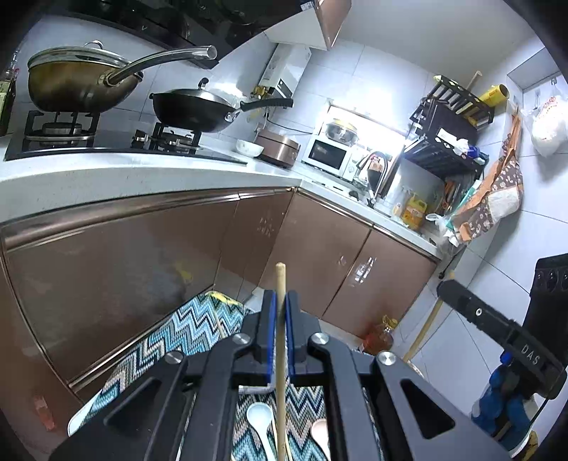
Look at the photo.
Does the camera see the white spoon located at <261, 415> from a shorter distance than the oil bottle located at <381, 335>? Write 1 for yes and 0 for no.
1
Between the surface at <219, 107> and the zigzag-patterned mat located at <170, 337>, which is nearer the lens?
I'd say the zigzag-patterned mat located at <170, 337>.
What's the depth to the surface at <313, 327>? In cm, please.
About 9.0 centimeters.
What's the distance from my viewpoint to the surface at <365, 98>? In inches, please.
Close to 53.9 inches.
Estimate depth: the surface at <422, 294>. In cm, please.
Close to 100.4 centimeters.
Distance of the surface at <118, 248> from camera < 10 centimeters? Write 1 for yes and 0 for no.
0
